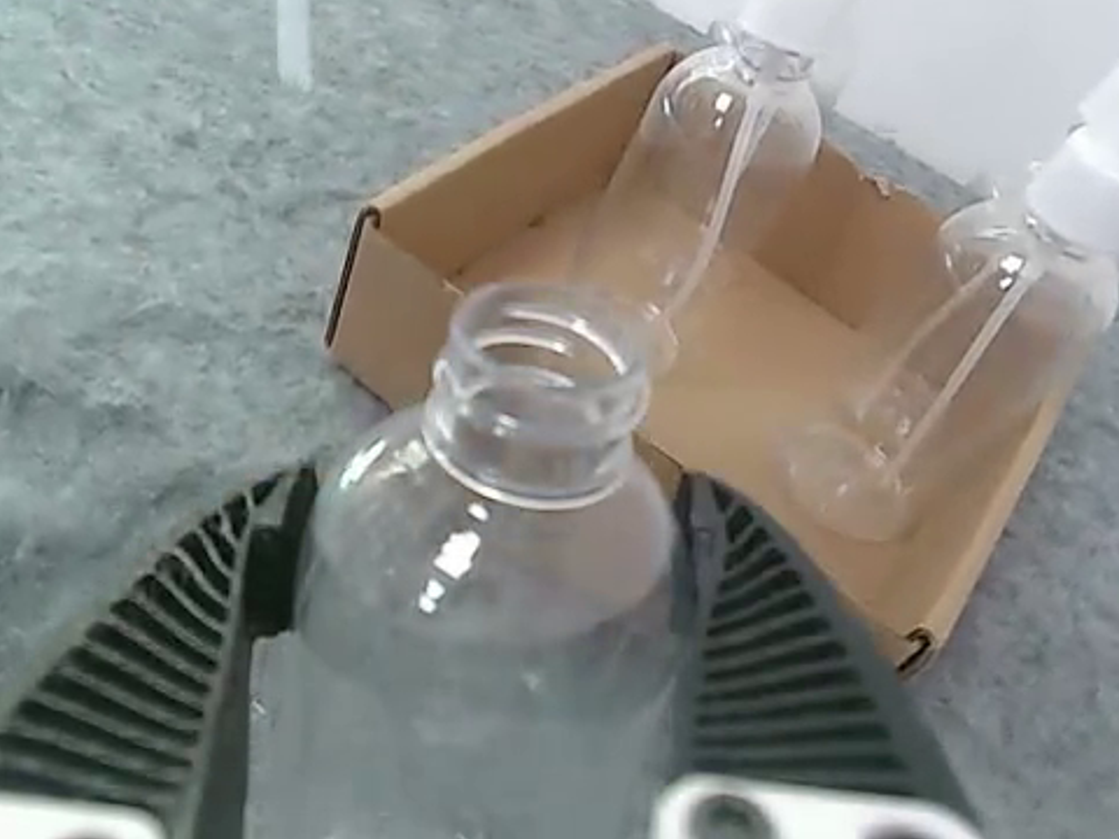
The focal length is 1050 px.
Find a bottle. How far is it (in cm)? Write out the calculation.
Pixel: (481, 677)
Opposite edges: (304, 562), (672, 562)
Span in the image = 672 − 304 = 368 px
True span ≈ 4.0 cm
Depth = focal length × true span / span in the image = 1050 × 4.0 / 368 = 11.4 cm
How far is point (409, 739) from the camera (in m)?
0.114
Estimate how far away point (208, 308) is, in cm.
28.4
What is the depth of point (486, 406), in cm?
10.7
